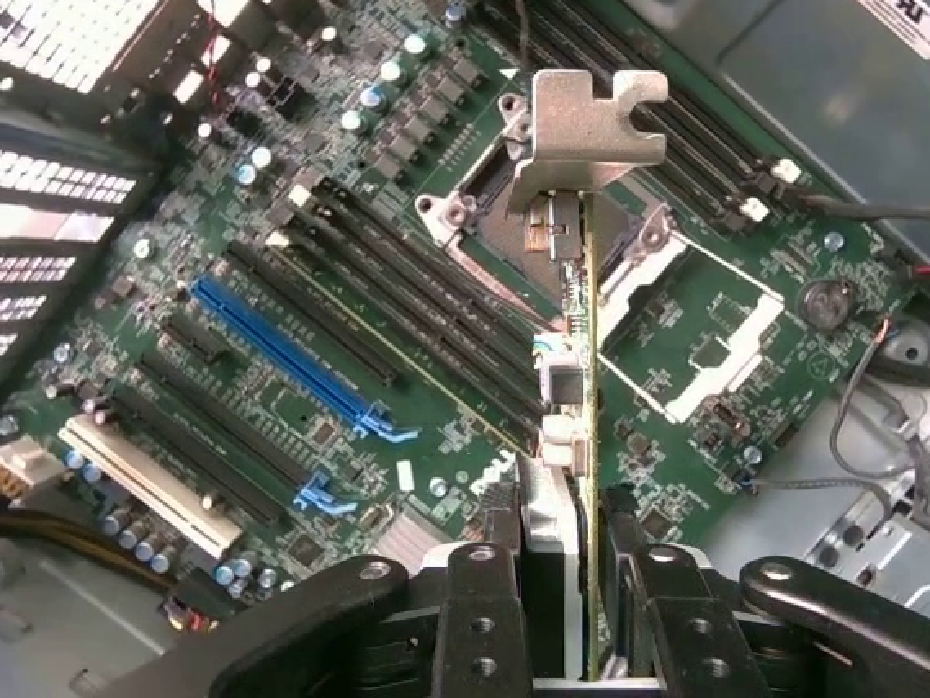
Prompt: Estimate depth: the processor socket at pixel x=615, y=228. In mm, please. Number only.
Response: 276

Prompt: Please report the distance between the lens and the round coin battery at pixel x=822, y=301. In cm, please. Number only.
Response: 27.8

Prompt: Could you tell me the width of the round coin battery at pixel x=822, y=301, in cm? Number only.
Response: 2.7

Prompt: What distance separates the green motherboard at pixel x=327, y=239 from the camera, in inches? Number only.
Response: 10.8

